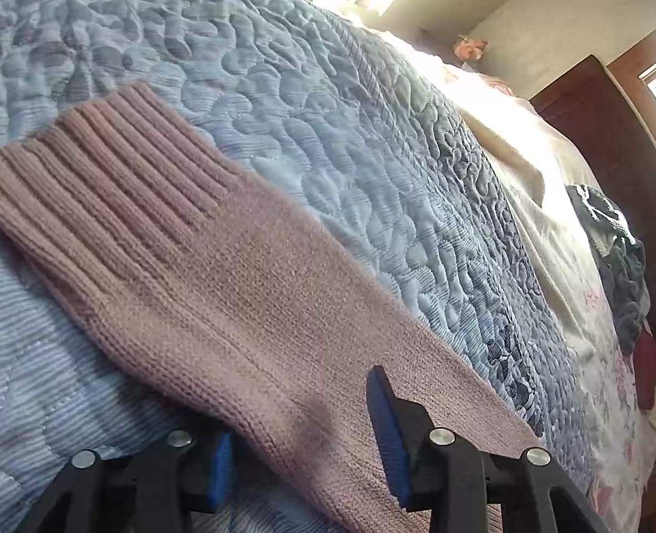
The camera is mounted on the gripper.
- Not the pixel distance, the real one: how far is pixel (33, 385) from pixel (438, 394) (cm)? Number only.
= 18.0
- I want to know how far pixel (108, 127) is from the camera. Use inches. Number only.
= 3.9
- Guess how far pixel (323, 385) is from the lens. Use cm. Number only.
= 12.3
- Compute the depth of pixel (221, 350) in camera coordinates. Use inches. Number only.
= 3.9
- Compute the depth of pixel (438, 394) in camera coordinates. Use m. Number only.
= 0.165
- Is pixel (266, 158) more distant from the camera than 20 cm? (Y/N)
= N
